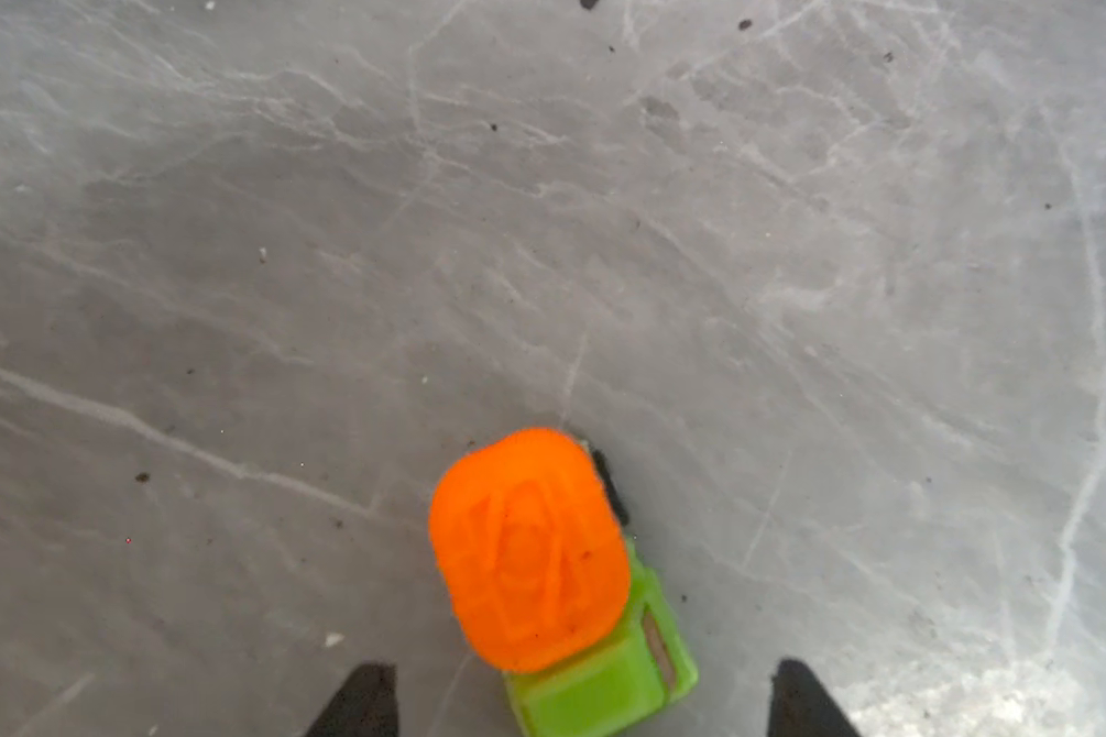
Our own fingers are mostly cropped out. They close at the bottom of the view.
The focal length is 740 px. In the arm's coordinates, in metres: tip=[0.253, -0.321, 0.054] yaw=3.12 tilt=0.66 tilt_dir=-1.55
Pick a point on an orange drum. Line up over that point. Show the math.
Orange drum: pixel (535, 549)
Going straight down, the gripper lands at: (578, 679)
Offset right in the image: about -0.006 m
Offset up in the image: about 0.018 m
Image right, in the arm's axes = (cos(yaw), sin(yaw)) = (cos(3.12), sin(3.12)) = (-1.000, 0.022)
Image up, in the arm's axes = (-sin(yaw), cos(yaw)) = (-0.022, -1.000)
Move = offset right * image right + offset up * image up = -0.006 * (-1.000, 0.022) + 0.018 * (-0.022, -1.000) = (0.006, -0.018) m
New position = tip + move = (0.253, -0.321) + (0.006, -0.018) = (0.259, -0.339) m
Length of the move = sqrt(0.006^2 + (-0.018)^2) = 0.019 m
Already lined up (within 0.02 m)? 0.019 < 0.02, so yes
